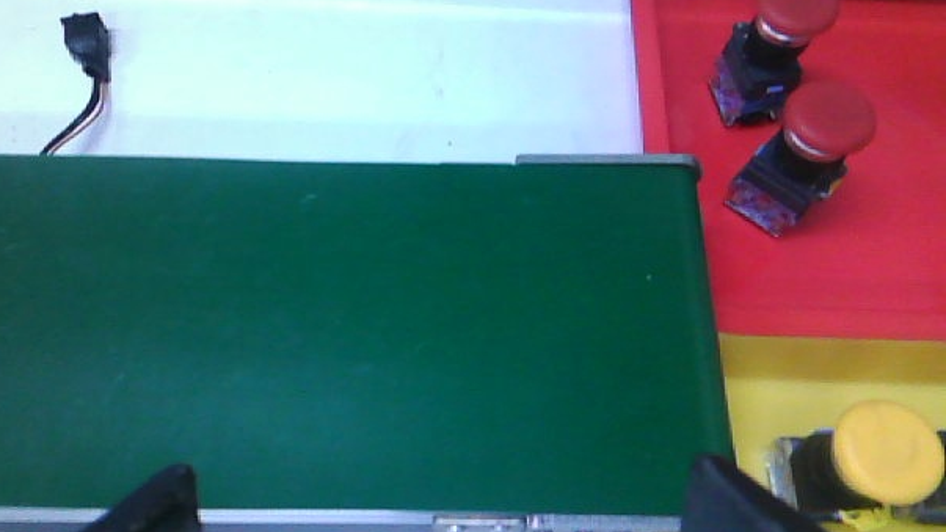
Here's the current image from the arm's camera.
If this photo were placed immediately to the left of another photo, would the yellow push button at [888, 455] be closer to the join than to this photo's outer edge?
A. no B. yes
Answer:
B
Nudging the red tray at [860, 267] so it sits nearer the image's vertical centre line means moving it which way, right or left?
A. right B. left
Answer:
B
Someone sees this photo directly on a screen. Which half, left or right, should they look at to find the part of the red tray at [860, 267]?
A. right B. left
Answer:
A
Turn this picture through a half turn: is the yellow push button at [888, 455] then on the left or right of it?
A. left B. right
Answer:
A
